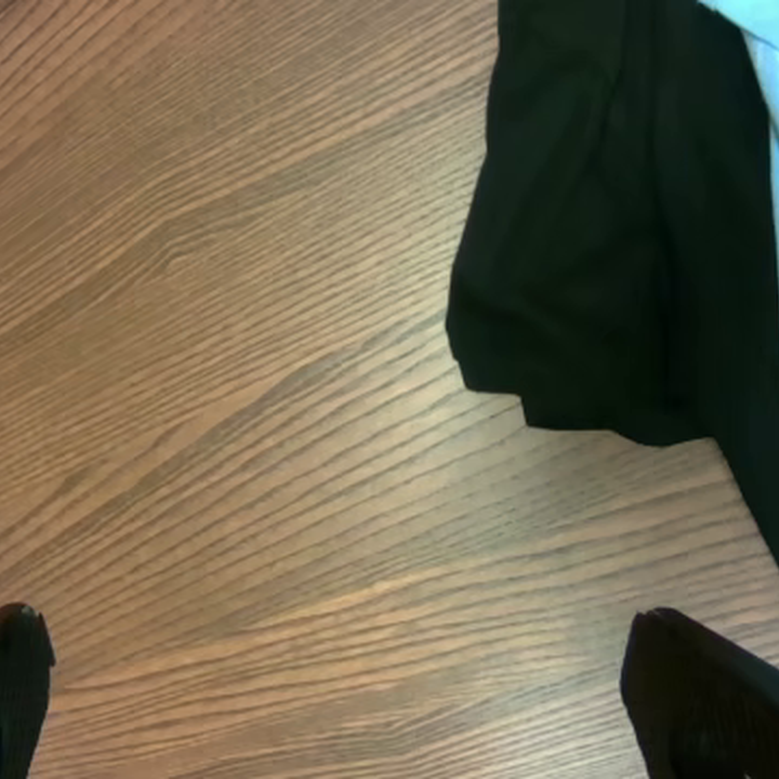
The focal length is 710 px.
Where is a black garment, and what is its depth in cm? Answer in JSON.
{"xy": [613, 306], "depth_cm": 29.8}
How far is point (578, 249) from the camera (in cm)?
30.2
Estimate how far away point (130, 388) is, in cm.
39.9
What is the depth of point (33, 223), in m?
0.405
